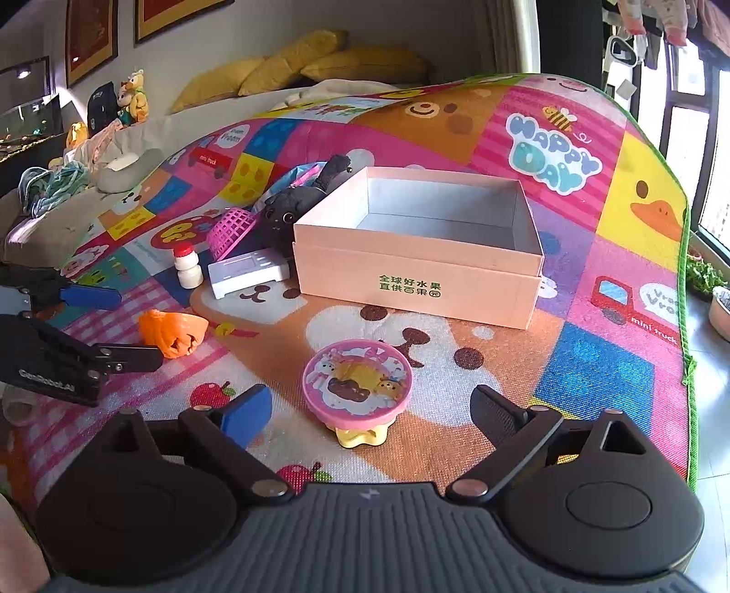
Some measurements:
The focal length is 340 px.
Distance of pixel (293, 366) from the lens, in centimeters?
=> The camera is 23.0 centimeters from pixel (293, 366).
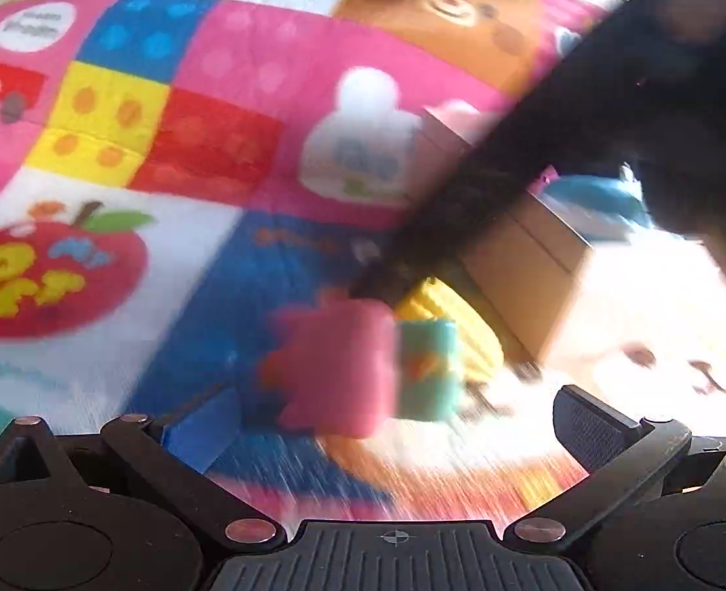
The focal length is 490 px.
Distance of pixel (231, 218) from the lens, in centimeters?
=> The camera is 30.0 centimeters from pixel (231, 218).
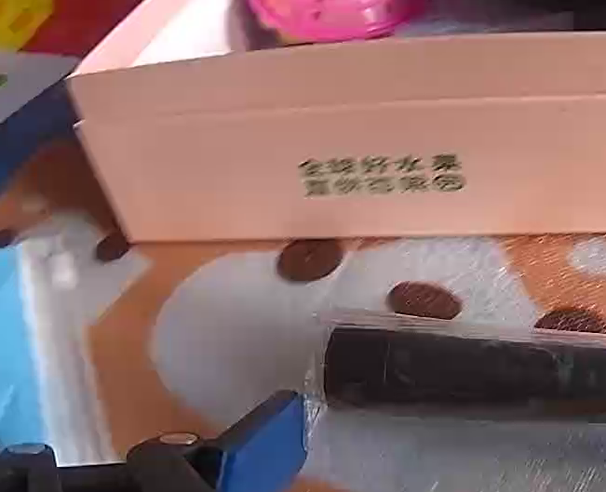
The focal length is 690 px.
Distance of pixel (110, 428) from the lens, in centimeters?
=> The camera is 18.9 centimeters from pixel (110, 428).
